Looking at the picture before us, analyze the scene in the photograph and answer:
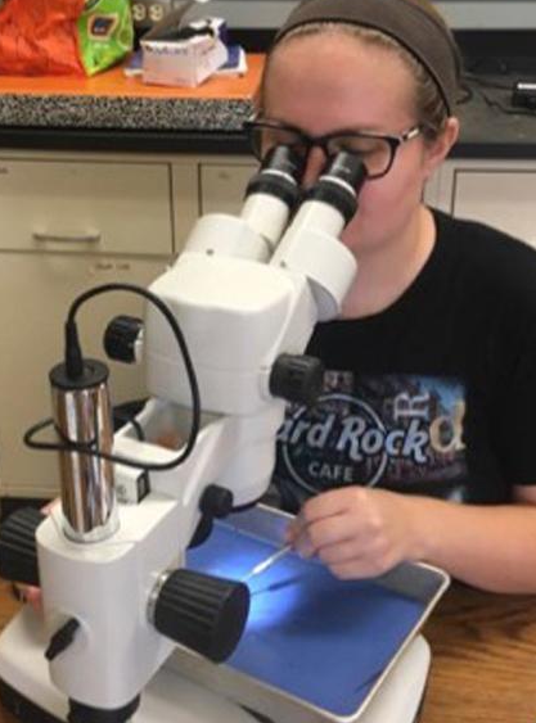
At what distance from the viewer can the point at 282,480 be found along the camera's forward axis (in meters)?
1.12

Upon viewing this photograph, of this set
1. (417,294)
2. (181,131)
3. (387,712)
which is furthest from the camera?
(181,131)

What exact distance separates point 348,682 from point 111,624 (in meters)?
0.25

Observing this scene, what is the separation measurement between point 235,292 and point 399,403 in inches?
19.3

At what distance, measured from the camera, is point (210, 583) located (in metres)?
0.59

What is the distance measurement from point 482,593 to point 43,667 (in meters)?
0.41

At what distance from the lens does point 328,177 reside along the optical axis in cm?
74

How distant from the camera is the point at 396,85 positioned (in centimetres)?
90

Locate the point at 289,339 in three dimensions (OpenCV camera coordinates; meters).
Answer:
(0.01, -0.01, 0.65)

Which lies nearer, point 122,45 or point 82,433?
point 82,433

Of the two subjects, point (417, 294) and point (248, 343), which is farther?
point (417, 294)

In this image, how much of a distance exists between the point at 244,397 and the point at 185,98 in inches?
55.0

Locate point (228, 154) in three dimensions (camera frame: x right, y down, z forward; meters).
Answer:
(-0.08, -0.41, 1.95)

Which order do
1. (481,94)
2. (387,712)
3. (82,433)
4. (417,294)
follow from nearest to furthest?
(82,433) < (387,712) < (417,294) < (481,94)

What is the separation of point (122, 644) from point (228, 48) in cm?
191

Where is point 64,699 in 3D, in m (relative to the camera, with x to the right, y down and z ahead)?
(-0.15, 0.25, 0.75)

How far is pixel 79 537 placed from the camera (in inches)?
22.3

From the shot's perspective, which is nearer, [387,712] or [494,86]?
[387,712]

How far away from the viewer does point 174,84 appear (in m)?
2.00

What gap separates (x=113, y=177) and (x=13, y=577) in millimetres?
1460

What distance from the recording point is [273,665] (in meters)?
0.77

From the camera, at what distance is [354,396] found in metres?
1.08

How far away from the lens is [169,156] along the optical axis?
6.40 ft
